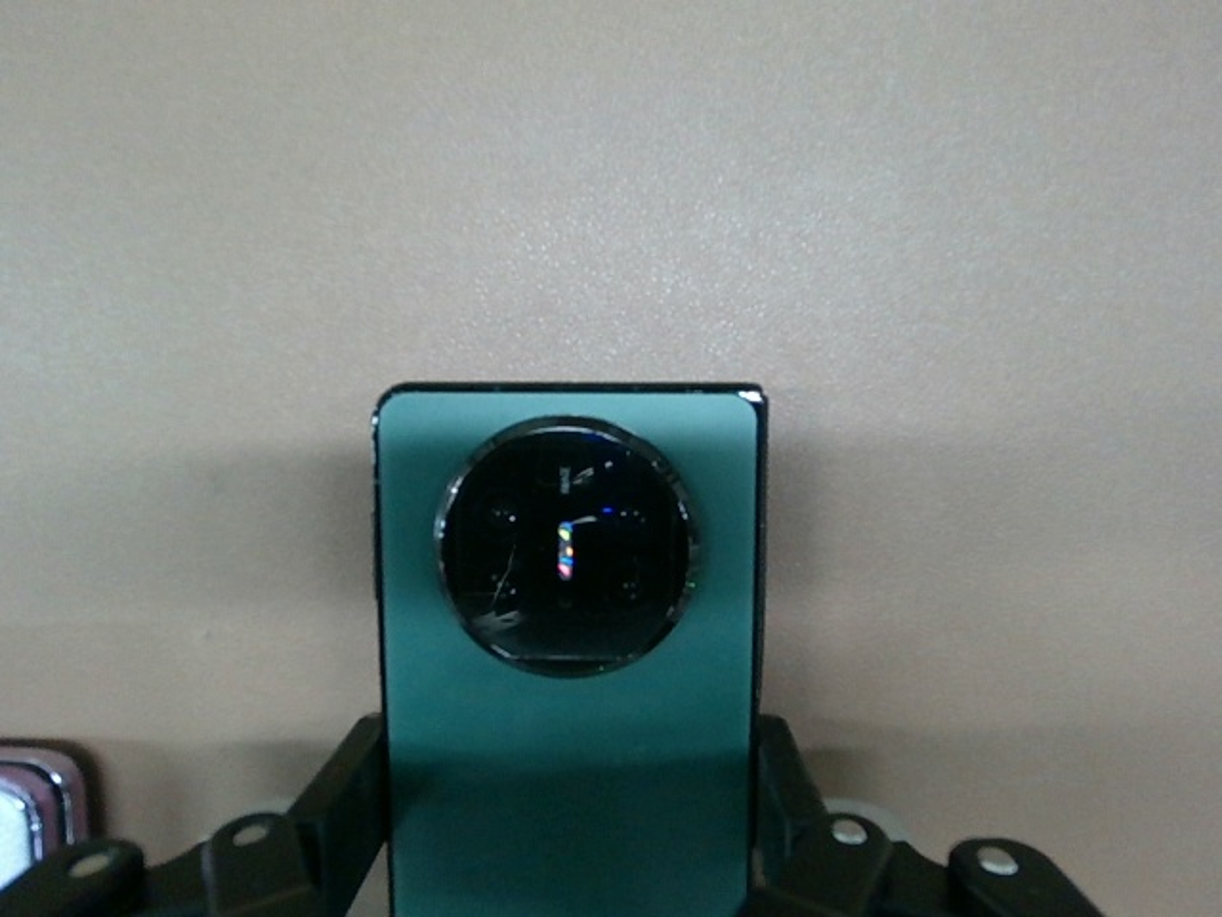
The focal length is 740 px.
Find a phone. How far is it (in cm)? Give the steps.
Position in the image: (569, 530)
Opposite edges: (382, 650), (758, 650)
Size in pixels = 758 − 382 = 376 px
True size ≈ 6.8 cm
Distance from the camera = focal length × true size / size in pixels = 740 × 6.8 / 376 = 13.4 cm
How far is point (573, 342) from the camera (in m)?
0.141
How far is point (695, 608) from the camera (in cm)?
13.2
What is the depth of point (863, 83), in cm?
13.5
